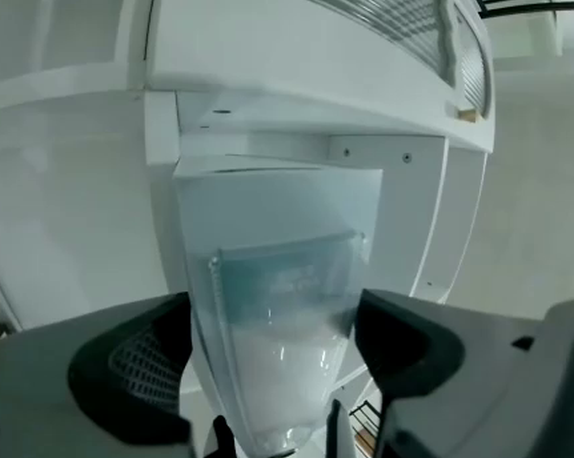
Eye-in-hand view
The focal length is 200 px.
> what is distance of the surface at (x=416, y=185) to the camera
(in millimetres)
271
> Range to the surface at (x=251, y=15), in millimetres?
61
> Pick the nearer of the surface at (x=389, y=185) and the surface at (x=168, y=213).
surface at (x=168, y=213)
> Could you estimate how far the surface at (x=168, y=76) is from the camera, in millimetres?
61
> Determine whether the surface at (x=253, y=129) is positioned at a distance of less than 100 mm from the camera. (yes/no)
no
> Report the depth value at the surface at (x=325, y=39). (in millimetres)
82
